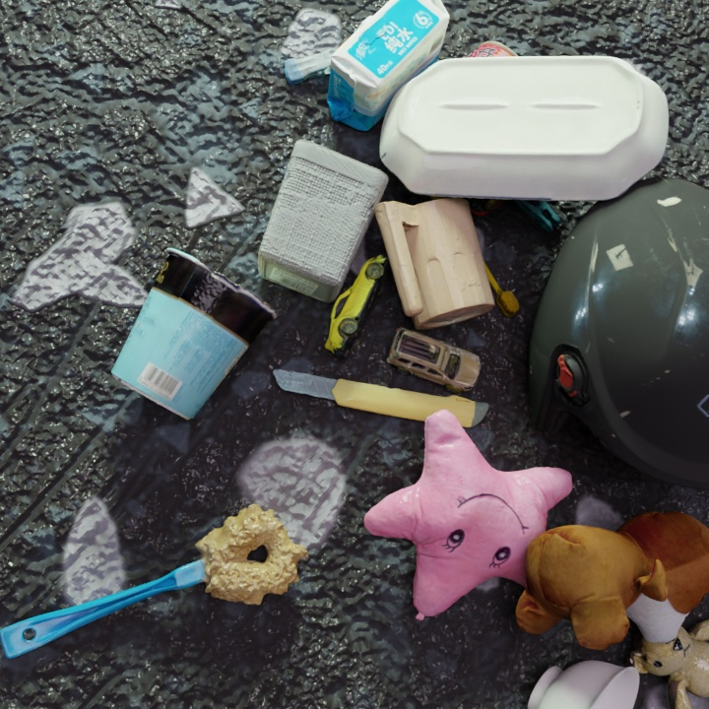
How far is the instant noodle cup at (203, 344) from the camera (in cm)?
78.3
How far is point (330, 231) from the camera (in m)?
0.788
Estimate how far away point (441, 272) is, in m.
0.793
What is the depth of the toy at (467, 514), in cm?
81.0
